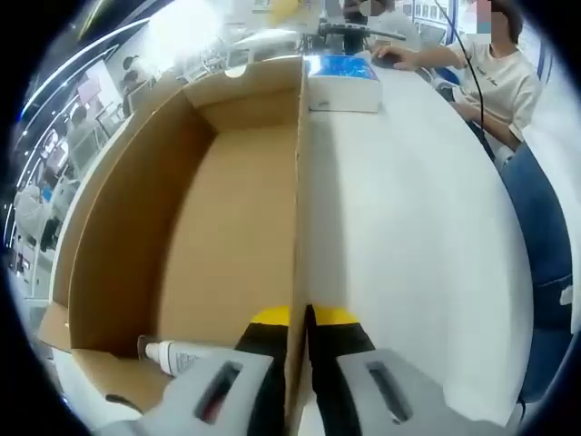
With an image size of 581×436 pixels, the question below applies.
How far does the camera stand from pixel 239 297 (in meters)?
0.13

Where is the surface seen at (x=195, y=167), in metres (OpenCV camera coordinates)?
(-0.127, -0.065, 0.202)

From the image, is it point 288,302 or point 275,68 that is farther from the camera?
point 275,68

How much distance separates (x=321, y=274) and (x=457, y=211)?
0.491 ft

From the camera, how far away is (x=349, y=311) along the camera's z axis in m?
0.12

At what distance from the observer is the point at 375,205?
0.16 metres

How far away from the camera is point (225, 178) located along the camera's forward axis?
0.19 meters

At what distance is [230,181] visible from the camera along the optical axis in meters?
0.19

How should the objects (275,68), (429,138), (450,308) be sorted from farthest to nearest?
(429,138)
(275,68)
(450,308)

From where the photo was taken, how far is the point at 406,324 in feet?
0.36

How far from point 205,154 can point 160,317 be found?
0.20m

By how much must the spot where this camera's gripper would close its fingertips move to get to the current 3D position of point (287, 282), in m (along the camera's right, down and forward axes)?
(-0.007, -0.008, 0.006)

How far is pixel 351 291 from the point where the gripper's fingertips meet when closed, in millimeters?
40

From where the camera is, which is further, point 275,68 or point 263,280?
point 275,68

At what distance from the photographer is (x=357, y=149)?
0.19 meters

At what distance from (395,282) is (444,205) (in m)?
0.10

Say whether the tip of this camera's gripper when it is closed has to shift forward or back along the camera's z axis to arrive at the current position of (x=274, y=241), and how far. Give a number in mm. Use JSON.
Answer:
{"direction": "forward", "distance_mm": 22}

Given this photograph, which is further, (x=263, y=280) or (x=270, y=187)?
(x=270, y=187)

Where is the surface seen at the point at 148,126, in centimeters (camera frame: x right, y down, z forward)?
(-15.0, -9.3, 12.8)

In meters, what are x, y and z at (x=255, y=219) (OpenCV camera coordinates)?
(-0.037, -0.001, 0.158)

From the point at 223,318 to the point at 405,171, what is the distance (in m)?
0.21

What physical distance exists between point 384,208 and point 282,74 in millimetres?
176

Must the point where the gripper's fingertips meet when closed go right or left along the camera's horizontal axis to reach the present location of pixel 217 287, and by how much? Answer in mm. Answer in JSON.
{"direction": "left", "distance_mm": 62}

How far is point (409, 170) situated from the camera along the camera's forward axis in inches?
6.82

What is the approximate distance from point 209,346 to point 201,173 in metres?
0.18

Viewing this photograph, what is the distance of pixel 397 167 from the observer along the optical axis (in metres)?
0.18

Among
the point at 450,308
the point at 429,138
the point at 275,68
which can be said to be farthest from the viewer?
the point at 429,138
